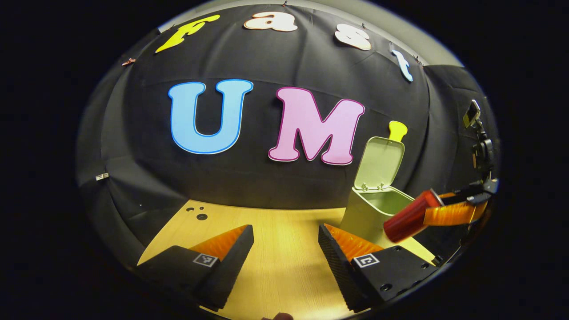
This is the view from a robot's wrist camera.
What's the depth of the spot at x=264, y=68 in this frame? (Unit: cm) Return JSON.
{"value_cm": 38.2}
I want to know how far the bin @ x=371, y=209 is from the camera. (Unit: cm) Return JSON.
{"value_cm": 28.7}
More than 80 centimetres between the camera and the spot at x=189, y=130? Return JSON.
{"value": false}
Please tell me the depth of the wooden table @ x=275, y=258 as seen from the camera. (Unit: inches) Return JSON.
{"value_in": 14.5}
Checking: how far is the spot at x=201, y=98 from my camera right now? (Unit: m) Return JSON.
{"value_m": 0.385}
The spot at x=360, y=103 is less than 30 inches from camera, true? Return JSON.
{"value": true}
